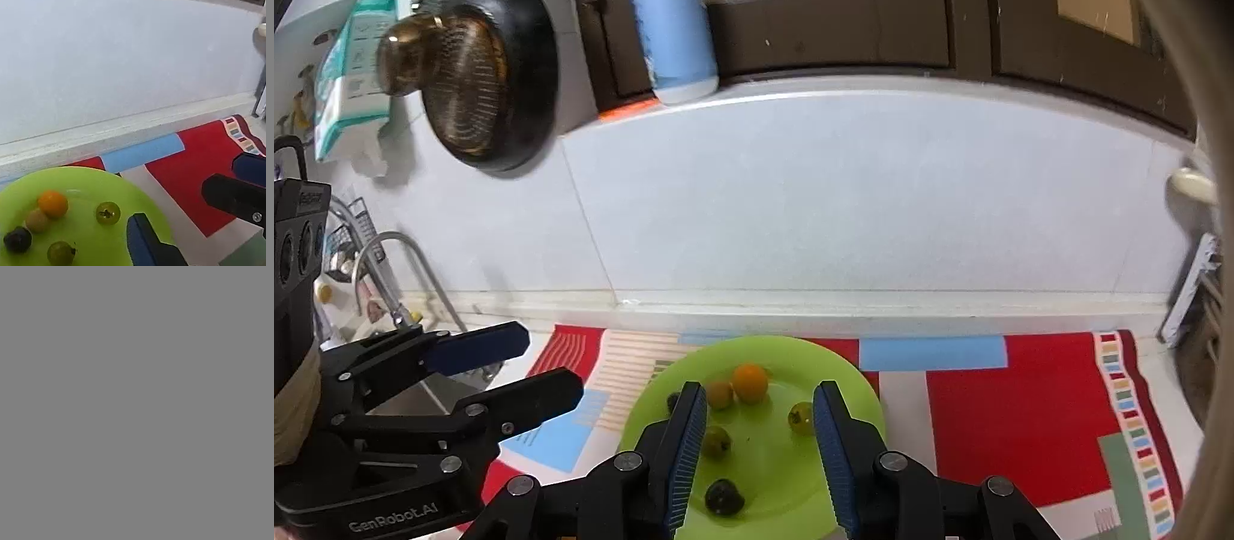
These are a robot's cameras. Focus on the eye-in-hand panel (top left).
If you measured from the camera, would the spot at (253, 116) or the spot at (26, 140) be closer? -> The spot at (26, 140)
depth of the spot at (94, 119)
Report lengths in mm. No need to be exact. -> About 387 mm
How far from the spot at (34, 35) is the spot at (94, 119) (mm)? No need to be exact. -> About 151 mm
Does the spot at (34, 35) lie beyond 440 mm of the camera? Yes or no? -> No
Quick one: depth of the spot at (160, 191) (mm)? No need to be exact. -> About 389 mm
